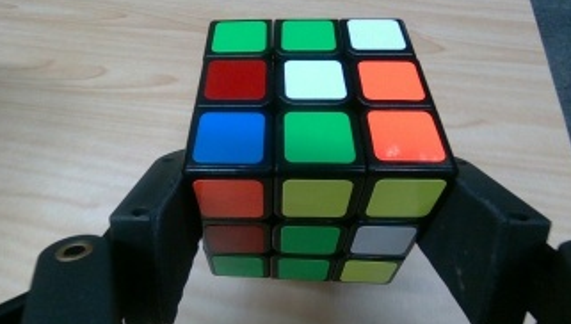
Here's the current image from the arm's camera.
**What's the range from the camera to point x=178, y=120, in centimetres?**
22.0 cm

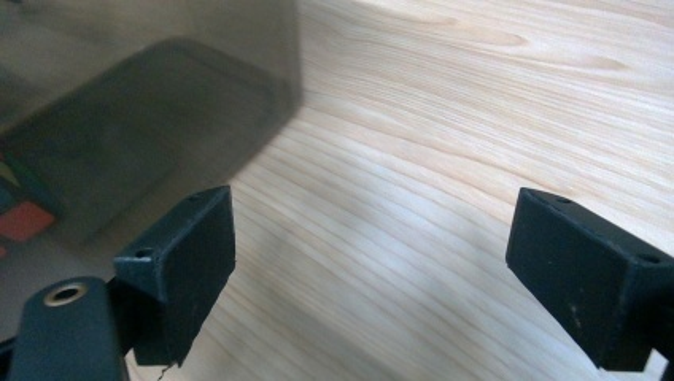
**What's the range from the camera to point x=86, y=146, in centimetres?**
17.1 cm

